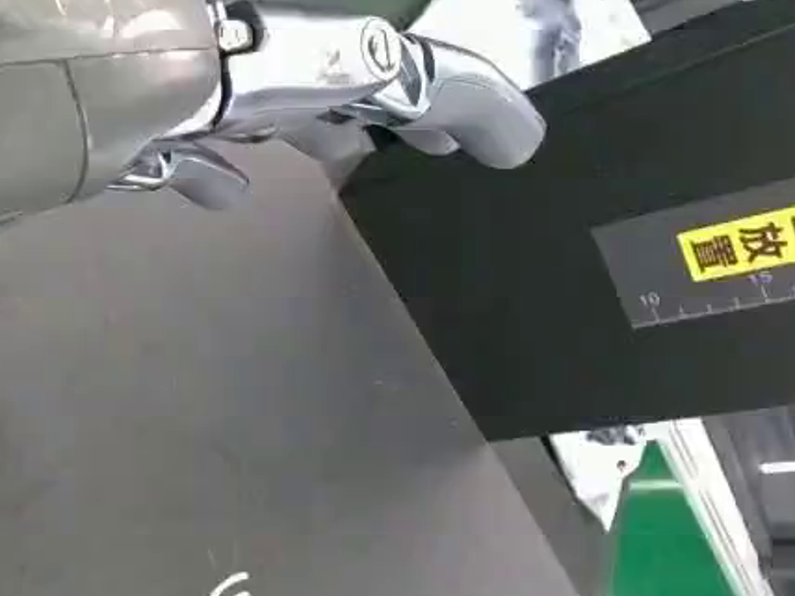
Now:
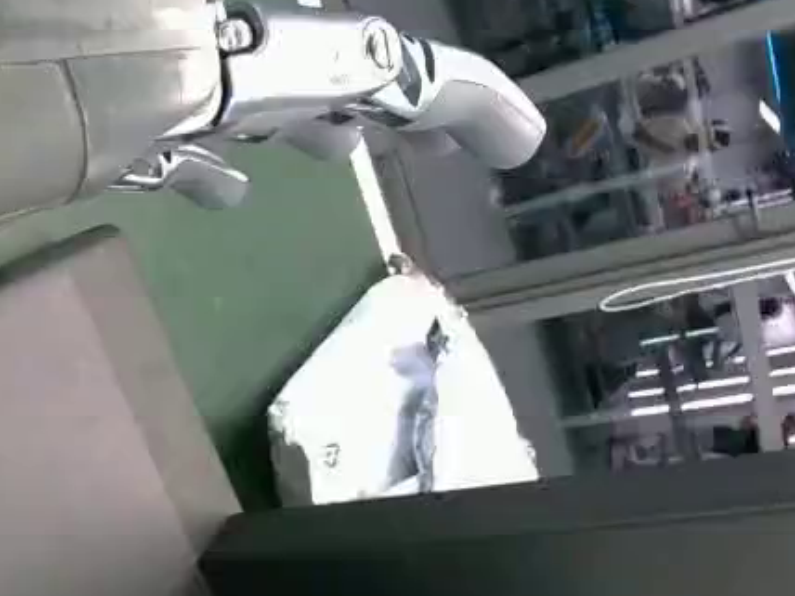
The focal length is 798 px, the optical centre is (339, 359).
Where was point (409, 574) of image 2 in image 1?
[581, 151]
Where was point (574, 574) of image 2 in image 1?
[790, 96]
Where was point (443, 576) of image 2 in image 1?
[622, 143]
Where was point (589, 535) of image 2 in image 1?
out of view
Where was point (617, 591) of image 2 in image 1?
out of view
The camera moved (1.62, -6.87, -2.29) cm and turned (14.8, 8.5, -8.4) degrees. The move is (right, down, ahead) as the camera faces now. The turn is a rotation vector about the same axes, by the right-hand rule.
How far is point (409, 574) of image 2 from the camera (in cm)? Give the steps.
Match in image 1: (581, 151)
Lens distortion: small
With the camera's turn undone = (581, 151) rotated by (-14.8, -8.5, 8.4) degrees = (463, 391)
Shift in y = 391 - 574 = -183 px
Pixels from centre = 391 - 359 = 32 px
Depth = (focal length × move down - pixels from centre × move ahead) / shift = (798 × (-6.87) - 32 × (-2.29)) / (-183) = (-5482.26 - (-73.28)) / (-183) = -5408.98 / (-183) = 29.6 cm
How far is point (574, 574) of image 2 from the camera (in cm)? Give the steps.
Match in image 1: (790, 96)
Lens distortion: small
With the camera's turn undone = (790, 96) rotated by (-14.8, -8.5, 8.4) degrees = (647, 373)
Shift in y = 373 - 574 = -201 px
Pixels from centre = 373 - 359 = 14 px
Depth = (focal length × move down - pixels from centre × move ahead) / shift = (798 × (-6.87) - 14 × (-2.29)) / (-201) = (-5482.26 - (-32.06)) / (-201) = -5450.2 / (-201) = 27.1 cm
